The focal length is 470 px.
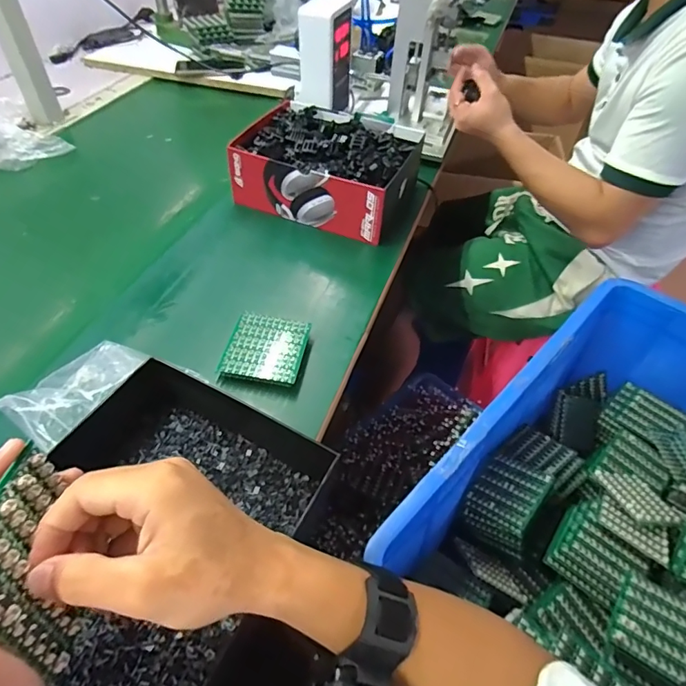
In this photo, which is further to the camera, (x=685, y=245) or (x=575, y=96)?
(x=575, y=96)

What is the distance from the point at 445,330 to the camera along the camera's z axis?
1.038 m

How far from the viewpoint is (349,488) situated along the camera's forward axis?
803mm

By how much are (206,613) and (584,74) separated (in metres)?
1.196

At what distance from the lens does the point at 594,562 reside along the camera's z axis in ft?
1.713

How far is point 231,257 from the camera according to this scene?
0.640 metres

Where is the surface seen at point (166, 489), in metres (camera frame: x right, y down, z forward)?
(-0.085, 0.070, 0.225)

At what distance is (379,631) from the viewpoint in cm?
24.9

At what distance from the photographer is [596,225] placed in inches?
29.10

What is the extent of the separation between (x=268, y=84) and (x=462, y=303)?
68.0 centimetres

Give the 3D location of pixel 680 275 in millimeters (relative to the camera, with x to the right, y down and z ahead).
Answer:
(1562, -315, 2172)

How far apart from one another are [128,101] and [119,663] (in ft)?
3.382

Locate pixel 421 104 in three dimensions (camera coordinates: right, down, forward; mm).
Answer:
(149, -455, 894)

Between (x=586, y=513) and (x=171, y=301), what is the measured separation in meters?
0.570

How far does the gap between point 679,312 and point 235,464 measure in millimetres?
667

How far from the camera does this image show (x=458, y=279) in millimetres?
940

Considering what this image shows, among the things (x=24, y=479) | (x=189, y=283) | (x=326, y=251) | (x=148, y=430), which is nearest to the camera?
(x=24, y=479)

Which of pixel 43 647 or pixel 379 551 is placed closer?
pixel 43 647

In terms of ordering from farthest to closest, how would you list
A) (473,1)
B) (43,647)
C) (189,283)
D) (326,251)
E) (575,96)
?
1. (473,1)
2. (575,96)
3. (326,251)
4. (189,283)
5. (43,647)

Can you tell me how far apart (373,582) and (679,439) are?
57.0cm

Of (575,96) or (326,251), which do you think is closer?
(326,251)

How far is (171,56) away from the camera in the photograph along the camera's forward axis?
128.1 centimetres

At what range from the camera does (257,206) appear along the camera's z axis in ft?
2.324
